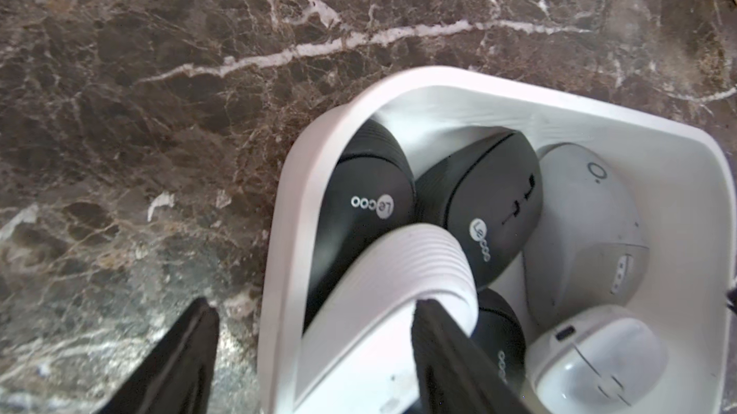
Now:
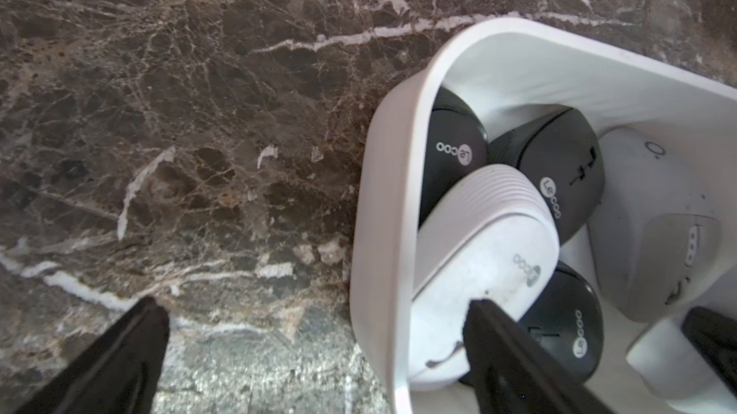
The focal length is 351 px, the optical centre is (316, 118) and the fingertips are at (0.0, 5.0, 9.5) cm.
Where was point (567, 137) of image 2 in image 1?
[504, 167]
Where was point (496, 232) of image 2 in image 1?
[404, 316]
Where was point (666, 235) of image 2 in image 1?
[595, 265]
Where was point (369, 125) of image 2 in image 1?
[283, 164]
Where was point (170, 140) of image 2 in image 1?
[31, 197]
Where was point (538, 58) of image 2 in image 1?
[474, 99]
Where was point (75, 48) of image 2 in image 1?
out of view
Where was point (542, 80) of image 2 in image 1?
[481, 112]
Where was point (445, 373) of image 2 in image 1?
out of view
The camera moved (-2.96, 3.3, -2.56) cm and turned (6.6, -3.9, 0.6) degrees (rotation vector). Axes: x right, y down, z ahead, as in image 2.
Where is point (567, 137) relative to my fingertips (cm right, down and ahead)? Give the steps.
Same point in image 1: (504, 167)
Lens distortion: small
With the camera's turn undone = (504, 167) rotated by (-6.6, 3.9, -0.6) degrees = (542, 210)
Disparity in y = 210 − 137 = 73 px
Pixels from centre = 210 − 118 = 92 px
Depth = (focal length × move down − pixels from centre × move ahead) ÷ disparity = (351 × 3.3 − 92 × (-2.56)) ÷ 73 = (1158.3 − (-235.52)) ÷ 73 = 1393.82 ÷ 73 = 19.1 cm
Right of the camera = (x − centre x) × depth ÷ focal length = (567 − 316) × 19.1 ÷ 351 = 13.7 cm
Down from the camera = (y − centre y) × depth ÷ focal length = (137 − 118) × 19.1 ÷ 351 = 1.0 cm
Offset = (right, down, depth) − fingertips = (13.7, 1.0, 19.1) − (0.0, 5.0, 9.5) = (13.7, -4.0, 9.6) cm
Would closing now pinch that exact spot? no
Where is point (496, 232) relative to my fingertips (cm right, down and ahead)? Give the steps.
Same point in image 1: (404, 316)
Lens distortion: small
With the camera's turn undone = (404, 316) rotated by (-6.6, 3.9, -0.6) degrees = (440, 377)
Disparity in y = 377 − 232 = 145 px
Pixels from centre = 377 − 118 = 259 px
Depth = (focal length × move down − pixels from centre × move ahead) ÷ disparity = (351 × 3.3 − 259 × (-2.56)) ÷ 145 = (1158.3 − (-663.04)) ÷ 145 = 1821.34 ÷ 145 = 12.6 cm
Right of the camera ≈ 6.5 cm
Down from the camera ≈ 3.9 cm
Offset = (right, down, depth) − fingertips = (6.5, 3.9, 12.6) − (0.0, 5.0, 9.5) = (6.5, -1.1, 3.1) cm
Would closing now pinch that exact spot? no
